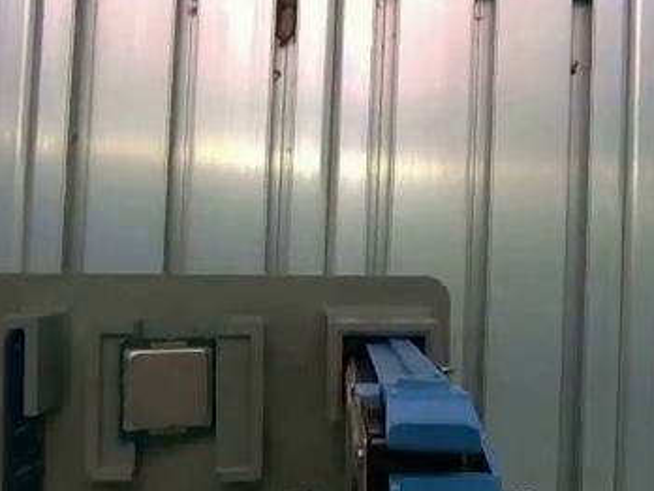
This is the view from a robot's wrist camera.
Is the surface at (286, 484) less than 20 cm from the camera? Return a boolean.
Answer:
false
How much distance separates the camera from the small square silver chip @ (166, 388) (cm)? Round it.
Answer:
28 cm or so.
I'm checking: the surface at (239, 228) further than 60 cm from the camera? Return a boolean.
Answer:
false
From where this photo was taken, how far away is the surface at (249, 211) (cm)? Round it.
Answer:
I'd estimate 30 cm.
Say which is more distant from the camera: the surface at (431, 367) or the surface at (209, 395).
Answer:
Farther: the surface at (209, 395)
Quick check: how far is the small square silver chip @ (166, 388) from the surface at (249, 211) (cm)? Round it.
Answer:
Straight line: 7 cm.
